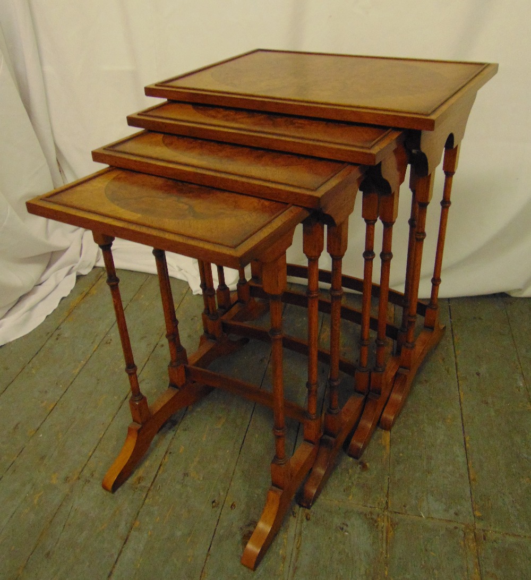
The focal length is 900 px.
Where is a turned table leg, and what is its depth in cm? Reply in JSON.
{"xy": [280, 462], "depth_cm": 131.7}
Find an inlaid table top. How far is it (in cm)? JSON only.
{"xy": [331, 87], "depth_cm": 134.8}
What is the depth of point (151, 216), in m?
1.16
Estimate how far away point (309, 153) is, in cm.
121.9
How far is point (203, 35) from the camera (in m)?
1.81
